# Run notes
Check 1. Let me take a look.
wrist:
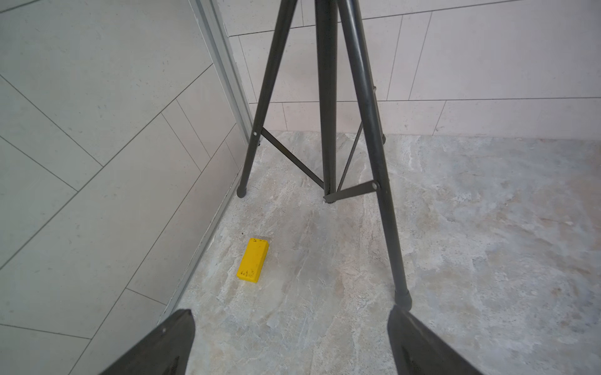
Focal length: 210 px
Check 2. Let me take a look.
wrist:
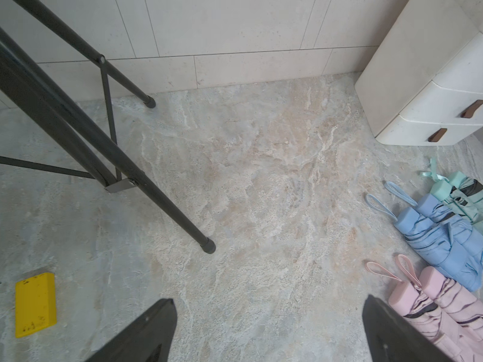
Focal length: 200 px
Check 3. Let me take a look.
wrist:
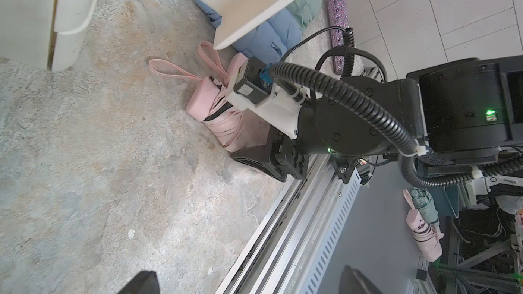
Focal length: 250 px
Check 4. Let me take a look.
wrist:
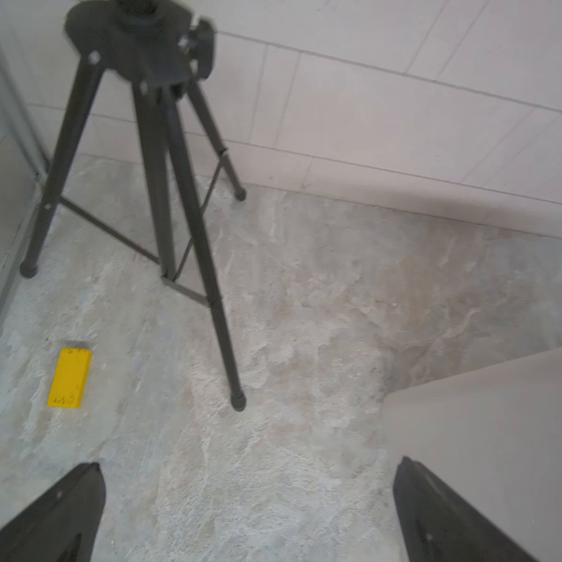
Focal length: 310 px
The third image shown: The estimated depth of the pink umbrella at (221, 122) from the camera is thirty-three centimetres.
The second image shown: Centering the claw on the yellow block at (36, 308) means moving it twenty-eight centimetres left and fourteen centimetres down.
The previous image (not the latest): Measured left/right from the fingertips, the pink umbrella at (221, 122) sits four centimetres left.
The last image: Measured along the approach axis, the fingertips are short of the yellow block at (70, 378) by twenty-one centimetres.
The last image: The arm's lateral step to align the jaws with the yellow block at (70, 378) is twenty centimetres left.
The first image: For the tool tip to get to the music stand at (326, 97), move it four centimetres right, seven centimetres up and nineteen centimetres forward.
